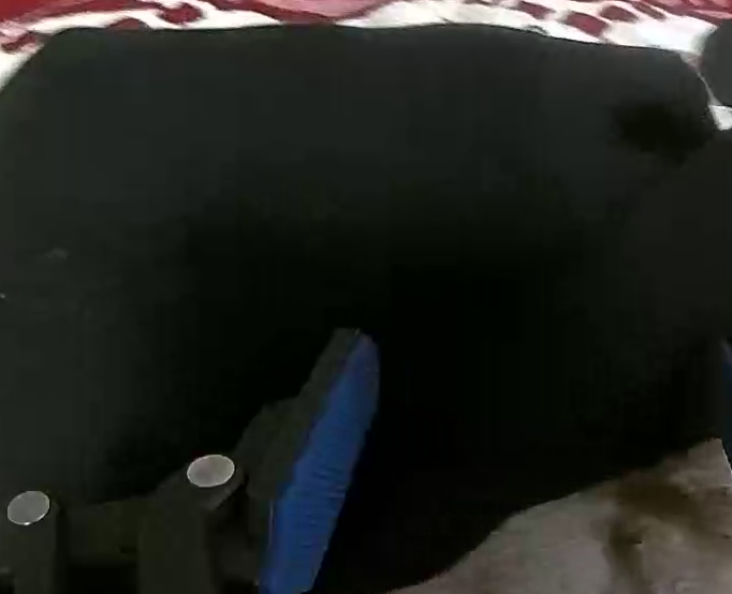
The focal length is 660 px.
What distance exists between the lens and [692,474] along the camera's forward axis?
174 mm

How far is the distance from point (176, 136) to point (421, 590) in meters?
0.130

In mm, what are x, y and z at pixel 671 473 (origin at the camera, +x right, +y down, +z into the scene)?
(86, 55, 175)

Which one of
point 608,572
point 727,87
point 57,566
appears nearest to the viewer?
point 57,566

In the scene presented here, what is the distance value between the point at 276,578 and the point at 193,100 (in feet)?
0.414

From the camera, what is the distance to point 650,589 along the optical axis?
6.33 inches

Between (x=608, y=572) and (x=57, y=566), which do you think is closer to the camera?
(x=57, y=566)

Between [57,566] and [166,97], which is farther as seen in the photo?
[166,97]

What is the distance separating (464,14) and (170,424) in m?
0.260

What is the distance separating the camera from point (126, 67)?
0.171m

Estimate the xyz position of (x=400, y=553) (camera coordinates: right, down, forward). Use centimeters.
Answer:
(0.6, 6.4, 15.6)

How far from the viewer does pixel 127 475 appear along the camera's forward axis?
0.438ft

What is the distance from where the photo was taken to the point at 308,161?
0.156m

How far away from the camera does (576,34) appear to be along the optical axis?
309mm

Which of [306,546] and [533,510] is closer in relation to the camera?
[306,546]

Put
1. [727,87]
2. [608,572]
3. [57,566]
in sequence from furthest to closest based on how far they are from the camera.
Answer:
[608,572] → [727,87] → [57,566]

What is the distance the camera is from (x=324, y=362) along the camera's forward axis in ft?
0.373

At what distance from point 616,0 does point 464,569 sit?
334 millimetres

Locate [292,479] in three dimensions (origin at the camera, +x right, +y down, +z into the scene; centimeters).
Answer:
(-1.1, 2.5, 8.7)

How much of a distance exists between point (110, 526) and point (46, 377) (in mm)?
68

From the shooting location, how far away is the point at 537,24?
310 mm

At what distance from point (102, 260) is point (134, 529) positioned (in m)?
0.083

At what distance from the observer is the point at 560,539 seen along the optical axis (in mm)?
169
